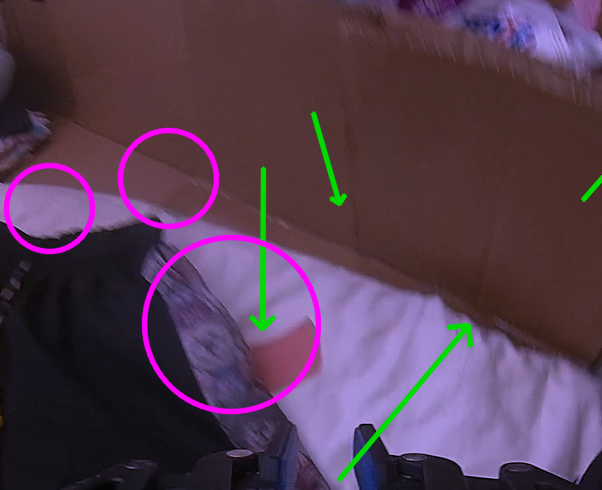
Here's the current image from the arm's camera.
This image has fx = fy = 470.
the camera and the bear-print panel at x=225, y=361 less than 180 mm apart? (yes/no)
no
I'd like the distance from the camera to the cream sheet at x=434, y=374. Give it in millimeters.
308 mm
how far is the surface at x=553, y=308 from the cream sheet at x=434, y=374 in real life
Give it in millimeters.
103 mm
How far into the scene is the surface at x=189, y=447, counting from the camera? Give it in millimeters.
263 mm
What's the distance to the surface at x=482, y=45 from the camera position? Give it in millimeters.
258 mm
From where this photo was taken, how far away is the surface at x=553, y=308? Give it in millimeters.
309 mm
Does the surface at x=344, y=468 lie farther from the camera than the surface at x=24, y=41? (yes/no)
no
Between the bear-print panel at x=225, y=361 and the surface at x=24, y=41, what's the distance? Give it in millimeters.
643 mm
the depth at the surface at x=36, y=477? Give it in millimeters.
247 mm
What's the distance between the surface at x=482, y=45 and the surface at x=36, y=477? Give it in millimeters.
393 mm
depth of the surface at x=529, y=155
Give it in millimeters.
250 mm
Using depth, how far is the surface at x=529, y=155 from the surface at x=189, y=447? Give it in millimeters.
267 mm
